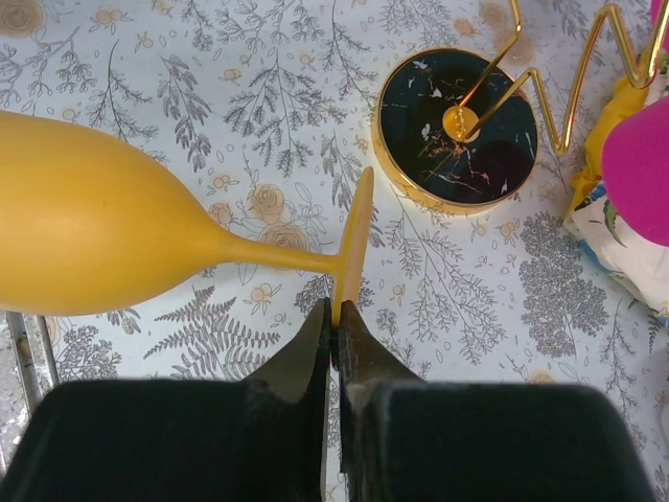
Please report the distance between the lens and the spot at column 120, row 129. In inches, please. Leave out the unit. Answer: 12.9
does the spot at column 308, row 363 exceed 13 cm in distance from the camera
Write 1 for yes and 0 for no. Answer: 0
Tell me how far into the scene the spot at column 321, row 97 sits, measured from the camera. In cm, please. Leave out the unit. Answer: 36.5
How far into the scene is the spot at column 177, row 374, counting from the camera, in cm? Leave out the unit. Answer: 30.1
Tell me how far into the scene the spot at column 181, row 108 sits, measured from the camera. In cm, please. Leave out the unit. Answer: 34.1
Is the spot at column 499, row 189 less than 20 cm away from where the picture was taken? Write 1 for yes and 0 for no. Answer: 0
